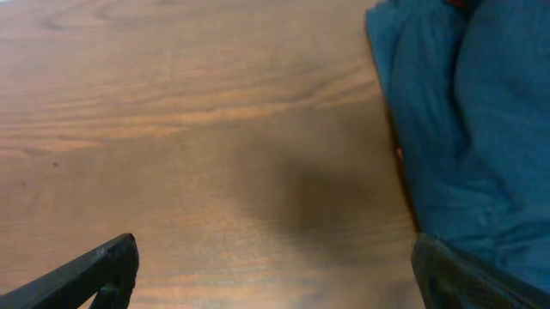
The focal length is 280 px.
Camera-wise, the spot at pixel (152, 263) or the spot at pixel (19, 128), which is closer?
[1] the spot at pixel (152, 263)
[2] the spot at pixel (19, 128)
1
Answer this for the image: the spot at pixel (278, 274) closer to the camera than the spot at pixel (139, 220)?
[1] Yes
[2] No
1
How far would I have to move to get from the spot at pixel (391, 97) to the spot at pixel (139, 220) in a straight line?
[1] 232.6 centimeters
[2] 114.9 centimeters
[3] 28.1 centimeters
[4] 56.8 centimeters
3
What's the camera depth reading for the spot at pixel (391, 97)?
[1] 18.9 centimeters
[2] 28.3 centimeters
2
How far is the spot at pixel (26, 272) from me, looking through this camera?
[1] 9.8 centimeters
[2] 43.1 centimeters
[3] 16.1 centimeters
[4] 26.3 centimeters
4
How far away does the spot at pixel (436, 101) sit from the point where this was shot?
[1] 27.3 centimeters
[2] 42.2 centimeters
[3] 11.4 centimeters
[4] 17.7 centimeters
1
